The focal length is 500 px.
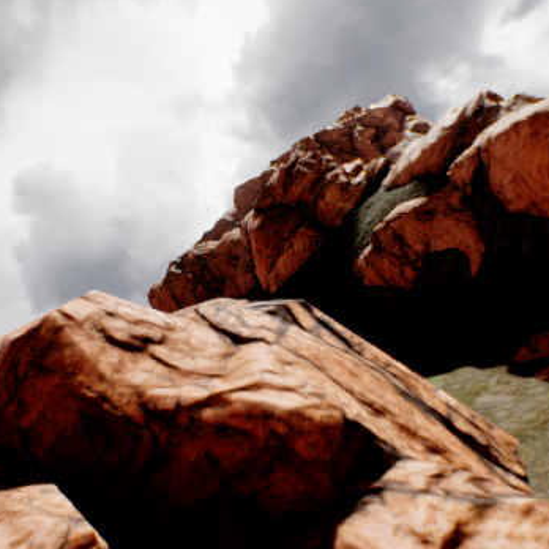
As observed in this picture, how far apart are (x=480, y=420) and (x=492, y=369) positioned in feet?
20.2

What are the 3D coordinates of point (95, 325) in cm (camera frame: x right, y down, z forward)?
(-341, 101, 914)

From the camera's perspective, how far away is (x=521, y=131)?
2383cm

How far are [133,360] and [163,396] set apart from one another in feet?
4.07

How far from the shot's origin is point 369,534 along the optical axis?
702cm

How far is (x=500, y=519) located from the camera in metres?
7.17

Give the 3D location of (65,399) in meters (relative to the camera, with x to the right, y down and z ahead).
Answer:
(-3.47, 2.10, 7.84)

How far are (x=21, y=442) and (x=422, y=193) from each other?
91.7ft

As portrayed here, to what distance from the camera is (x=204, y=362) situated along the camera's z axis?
9970mm

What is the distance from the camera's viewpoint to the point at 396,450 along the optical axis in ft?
30.0

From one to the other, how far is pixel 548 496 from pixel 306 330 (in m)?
6.85

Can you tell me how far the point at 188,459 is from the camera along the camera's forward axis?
7684 millimetres

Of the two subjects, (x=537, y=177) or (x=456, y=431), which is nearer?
(x=456, y=431)

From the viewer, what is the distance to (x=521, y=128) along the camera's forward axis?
23.8 meters

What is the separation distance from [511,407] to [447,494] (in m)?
10.9

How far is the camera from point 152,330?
1015 centimetres

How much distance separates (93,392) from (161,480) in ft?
6.03

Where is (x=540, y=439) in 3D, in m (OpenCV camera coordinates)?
(7.43, 4.79, 14.98)

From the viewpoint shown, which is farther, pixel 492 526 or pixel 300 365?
pixel 300 365

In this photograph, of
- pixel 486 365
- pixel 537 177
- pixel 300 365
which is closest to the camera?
pixel 300 365

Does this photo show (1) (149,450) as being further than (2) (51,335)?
No

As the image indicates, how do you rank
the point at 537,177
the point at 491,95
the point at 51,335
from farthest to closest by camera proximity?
1. the point at 491,95
2. the point at 537,177
3. the point at 51,335

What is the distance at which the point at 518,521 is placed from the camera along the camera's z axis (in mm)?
7124
